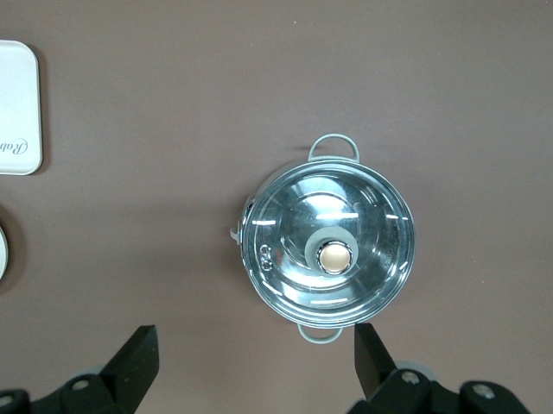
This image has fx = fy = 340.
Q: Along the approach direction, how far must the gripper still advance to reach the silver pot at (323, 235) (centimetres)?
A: 26.8 centimeters.
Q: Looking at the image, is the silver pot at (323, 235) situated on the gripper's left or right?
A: Right.
